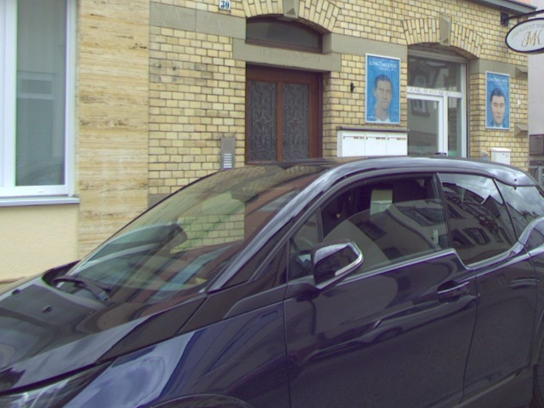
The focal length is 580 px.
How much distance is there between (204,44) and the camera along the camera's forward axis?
619 centimetres

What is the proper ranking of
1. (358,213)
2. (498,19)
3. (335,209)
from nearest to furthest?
(335,209) < (358,213) < (498,19)

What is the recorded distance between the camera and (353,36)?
7.19m

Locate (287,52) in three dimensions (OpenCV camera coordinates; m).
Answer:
(0.18, -1.71, 6.71)

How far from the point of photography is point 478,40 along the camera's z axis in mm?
8433

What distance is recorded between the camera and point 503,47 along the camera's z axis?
8.76 metres

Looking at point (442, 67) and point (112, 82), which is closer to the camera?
point (112, 82)

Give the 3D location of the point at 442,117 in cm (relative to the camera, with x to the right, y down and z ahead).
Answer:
(307, -148, 1008)

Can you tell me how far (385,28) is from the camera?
7.44m

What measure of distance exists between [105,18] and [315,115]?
108 inches

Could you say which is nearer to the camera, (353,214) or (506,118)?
(353,214)

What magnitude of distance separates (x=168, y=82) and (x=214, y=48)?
0.64m

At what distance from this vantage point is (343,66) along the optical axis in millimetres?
7175

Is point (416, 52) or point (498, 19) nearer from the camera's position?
point (416, 52)

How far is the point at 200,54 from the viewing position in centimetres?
621

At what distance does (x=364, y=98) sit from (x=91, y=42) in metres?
3.39

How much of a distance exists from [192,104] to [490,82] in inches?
194

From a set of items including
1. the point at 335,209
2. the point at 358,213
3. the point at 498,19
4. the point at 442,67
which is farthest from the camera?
the point at 442,67

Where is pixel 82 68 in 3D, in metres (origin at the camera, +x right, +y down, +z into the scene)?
(-1.76, -1.24, 5.64)

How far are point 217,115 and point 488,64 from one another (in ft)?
15.2

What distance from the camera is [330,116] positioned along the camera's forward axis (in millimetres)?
7165

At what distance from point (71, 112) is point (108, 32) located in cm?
82

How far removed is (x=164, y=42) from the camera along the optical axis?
5.99m
